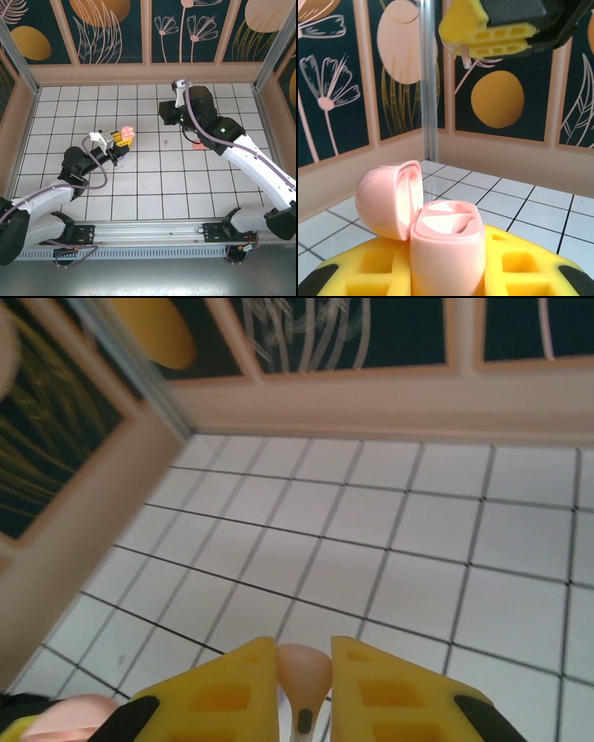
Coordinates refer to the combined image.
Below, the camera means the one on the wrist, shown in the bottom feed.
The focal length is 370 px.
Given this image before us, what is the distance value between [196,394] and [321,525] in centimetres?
43.3

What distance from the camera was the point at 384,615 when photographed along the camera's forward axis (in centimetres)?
43.9

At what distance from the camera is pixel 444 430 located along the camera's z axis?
0.572 m

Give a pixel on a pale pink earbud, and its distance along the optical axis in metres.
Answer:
(303, 669), 0.093 metres

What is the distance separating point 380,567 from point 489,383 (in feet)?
0.940

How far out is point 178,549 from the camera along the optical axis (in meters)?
0.629

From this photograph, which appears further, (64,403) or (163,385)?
(163,385)

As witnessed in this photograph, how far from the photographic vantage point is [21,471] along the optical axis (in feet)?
1.996

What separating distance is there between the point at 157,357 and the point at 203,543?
0.400 metres

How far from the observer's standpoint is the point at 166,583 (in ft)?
1.948

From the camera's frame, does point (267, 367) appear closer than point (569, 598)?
No

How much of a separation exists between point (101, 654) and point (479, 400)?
0.672 metres

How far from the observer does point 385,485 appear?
0.553 metres

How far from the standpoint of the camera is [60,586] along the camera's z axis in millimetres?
681

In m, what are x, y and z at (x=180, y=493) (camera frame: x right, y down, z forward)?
(-0.228, -0.059, 0.718)

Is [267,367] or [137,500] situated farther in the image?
[137,500]

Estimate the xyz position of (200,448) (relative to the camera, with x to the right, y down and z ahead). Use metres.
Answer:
(-0.207, -0.163, 0.785)

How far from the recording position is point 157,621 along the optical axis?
0.554 metres
